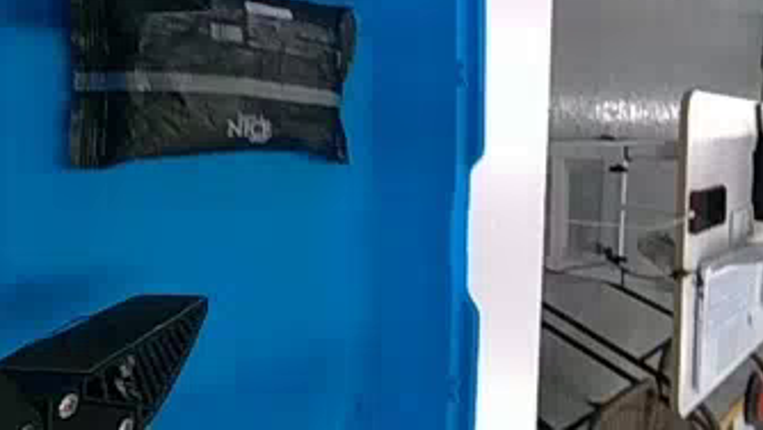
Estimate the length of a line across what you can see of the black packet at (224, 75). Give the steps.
Actual span ~ 13.1 cm
Endpoints: (76, 75), (346, 75)
Span in pixels = 346 - 76 = 270 px
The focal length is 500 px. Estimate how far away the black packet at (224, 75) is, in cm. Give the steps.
Depth = focal length * actual span / span in pixels = 500 * 13.1 / 270 = 24.3 cm
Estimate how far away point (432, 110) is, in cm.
28.7
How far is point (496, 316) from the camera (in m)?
0.424
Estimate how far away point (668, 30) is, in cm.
254.1
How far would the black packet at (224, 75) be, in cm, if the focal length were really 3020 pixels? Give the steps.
Depth = focal length * actual span / span in pixels = 3020 * 13.1 / 270 = 146.5 cm
